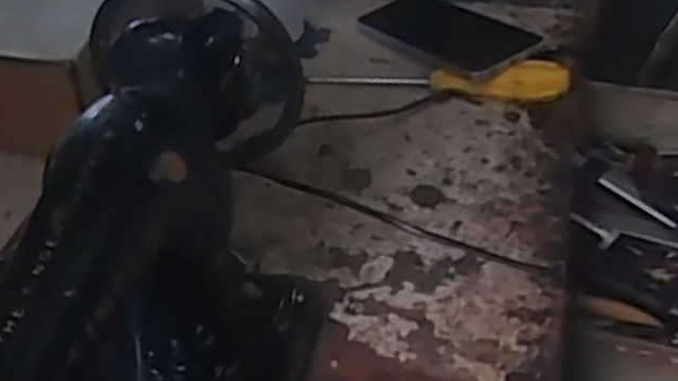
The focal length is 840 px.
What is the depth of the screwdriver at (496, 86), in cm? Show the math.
Edge pixels: (308, 81), (570, 81)
Physical size across the line of sight ≈ 22.1 cm
Size in the image = 570 - 308 = 262 px
Depth = focal length × physical size / size in the image = 840 × 22.1 / 262 = 70.9 cm
